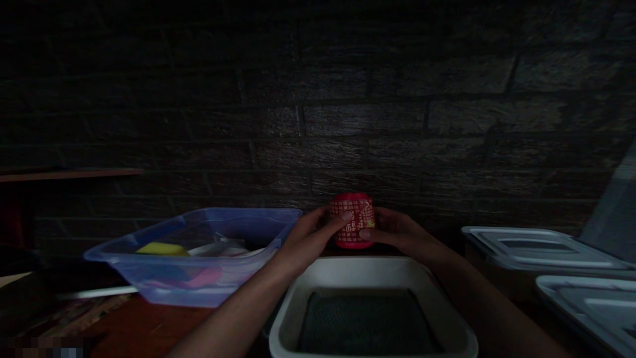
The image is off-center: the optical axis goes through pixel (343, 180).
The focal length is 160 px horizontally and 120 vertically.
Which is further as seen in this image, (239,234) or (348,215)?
(239,234)

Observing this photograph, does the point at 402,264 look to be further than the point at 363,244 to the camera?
Yes

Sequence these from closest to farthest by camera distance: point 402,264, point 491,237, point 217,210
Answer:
1. point 402,264
2. point 491,237
3. point 217,210

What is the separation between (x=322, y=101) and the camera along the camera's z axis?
0.386 m

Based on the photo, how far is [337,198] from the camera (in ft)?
0.873

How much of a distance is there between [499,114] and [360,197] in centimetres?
42.5

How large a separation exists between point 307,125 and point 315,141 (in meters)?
0.057

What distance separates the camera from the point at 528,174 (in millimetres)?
408

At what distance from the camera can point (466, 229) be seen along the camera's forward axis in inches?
16.31

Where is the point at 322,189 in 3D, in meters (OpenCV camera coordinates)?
(-0.063, 0.037, 0.464)

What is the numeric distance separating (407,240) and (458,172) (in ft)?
1.065

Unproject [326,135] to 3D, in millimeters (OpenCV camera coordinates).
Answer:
(-46, -157, 412)

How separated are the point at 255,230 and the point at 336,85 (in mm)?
575

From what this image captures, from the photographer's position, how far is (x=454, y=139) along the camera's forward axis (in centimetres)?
39.2

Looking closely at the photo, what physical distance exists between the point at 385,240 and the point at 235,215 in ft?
1.510

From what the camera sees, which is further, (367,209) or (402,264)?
(402,264)

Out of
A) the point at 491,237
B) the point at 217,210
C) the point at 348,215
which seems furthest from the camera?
the point at 217,210

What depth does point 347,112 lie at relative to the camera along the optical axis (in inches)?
15.35

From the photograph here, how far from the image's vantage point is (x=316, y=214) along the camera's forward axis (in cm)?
25.8

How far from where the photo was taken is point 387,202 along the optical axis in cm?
46.6

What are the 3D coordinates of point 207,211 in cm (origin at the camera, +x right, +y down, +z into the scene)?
(-40.7, 12.3, 46.8)

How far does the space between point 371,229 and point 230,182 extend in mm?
464

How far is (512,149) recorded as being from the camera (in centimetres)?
39.1
